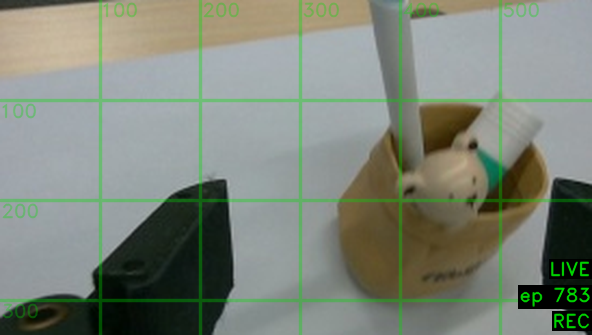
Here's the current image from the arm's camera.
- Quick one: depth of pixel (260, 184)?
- approx. 274 millimetres
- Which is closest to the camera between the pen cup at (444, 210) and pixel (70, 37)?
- the pen cup at (444, 210)
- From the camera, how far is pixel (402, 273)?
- approx. 208 millimetres
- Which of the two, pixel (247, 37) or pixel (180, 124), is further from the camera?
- pixel (247, 37)
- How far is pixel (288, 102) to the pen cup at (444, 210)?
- approx. 177 millimetres
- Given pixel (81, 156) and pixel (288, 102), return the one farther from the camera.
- pixel (288, 102)
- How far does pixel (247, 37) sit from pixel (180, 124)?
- approx. 125 millimetres
